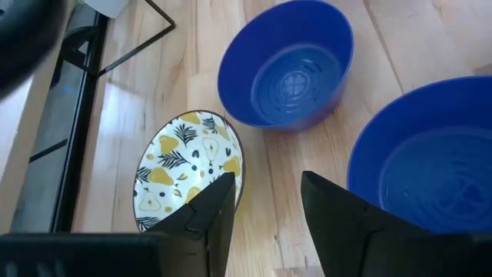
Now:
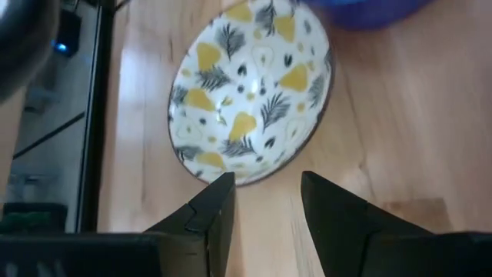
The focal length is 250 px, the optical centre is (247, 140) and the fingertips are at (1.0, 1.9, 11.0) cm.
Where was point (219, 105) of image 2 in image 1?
[176, 179]
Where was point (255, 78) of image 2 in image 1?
[205, 161]
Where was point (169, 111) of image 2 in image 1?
[135, 187]
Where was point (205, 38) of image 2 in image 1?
[165, 132]
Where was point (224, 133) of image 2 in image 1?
[178, 203]
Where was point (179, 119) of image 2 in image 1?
[142, 194]
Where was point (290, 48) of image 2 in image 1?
[229, 144]
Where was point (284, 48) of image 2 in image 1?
[225, 143]
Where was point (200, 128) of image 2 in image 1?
[159, 200]
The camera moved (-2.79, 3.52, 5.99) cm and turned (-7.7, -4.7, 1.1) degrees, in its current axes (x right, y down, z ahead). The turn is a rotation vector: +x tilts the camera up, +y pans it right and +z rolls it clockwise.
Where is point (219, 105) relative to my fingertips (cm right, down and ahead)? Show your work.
In image 1: (176, 179)
Lens distortion: small
With the camera's turn undone = (176, 179) rotated by (7.7, 4.7, -1.1) degrees = (199, 146)
Shift in y = 146 - 105 = 41 px
Pixels from centre = 146 - 140 = 6 px
Depth = (focal length * move down - pixels from centre * move ahead) / shift = (250 * 3.52 - 6 * 5.99) / 41 = (880 - 35.94) / 41 = 844.06 / 41 = 20.6 cm
Right of the camera = (x - centre x) * depth / focal length = (219 - 247) * 20.6 / 250 = -2.3 cm
Down from the camera = (y - centre y) * depth / focal length = (105 - 140) * 20.6 / 250 = -2.9 cm
From the fingertips = (right, down, depth) - fingertips = (-2.3, -2.9, 20.6) - (1.0, 1.9, 11.0) = (-3.3, -4.8, 9.6) cm
Between the fingers? no
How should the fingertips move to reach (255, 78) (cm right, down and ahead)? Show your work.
In image 1: (205, 161)
Lens distortion: small
With the camera's turn undone = (205, 161) rotated by (7.7, 4.7, -1.1) degrees = (226, 128)
Shift in y = 128 - 78 = 50 px
Pixels from centre = 128 - 140 = -12 px
Depth = (focal length * move down - pixels from centre * move ahead) / shift = (250 * 3.52 - (-12) * 5.99) / 50 = (880 - (-71.88)) / 50 = 951.88 / 50 = 19.0 cm
Right of the camera = (x - centre x) * depth / focal length = (255 - 247) * 19.0 / 250 = 0.6 cm
Down from the camera = (y - centre y) * depth / focal length = (78 - 140) * 19.0 / 250 = -4.7 cm
From the fingertips = (right, down, depth) - fingertips = (0.6, -4.7, 19.0) - (1.0, 1.9, 11.0) = (-0.4, -6.6, 8.0) cm
Between the fingers? no
